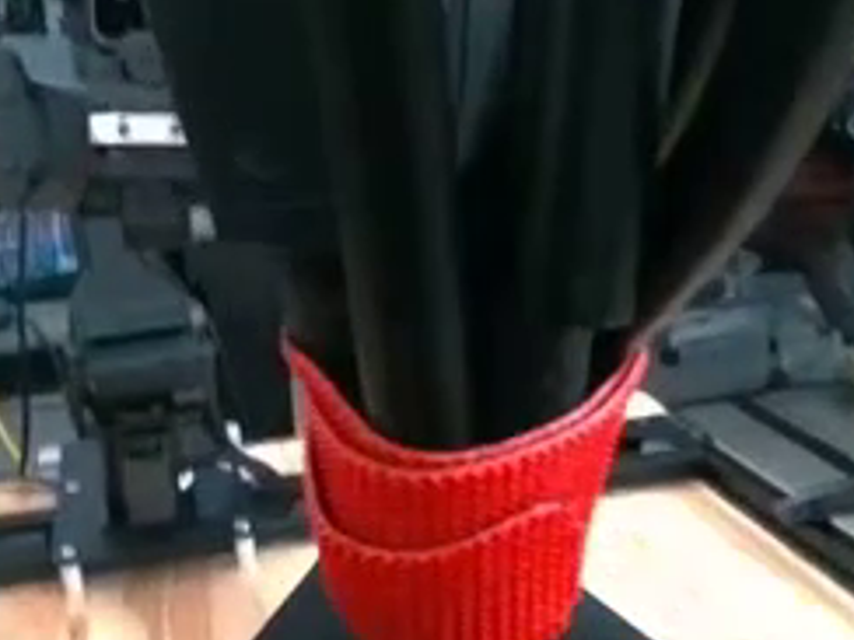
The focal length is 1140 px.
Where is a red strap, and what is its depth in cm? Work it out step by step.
Position in the image: (449, 529)
Edge pixels: (308, 505), (591, 507)
Apparent span = sqrt((591 - 308)^2 + (507 - 505)^2) = 283 px
True span ≈ 1.8 cm
Distance = focal length * true span / apparent span = 1140 * 1.8 / 283 = 7.3 cm
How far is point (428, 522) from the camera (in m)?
0.07
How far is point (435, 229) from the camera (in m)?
0.07
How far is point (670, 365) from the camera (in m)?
3.34
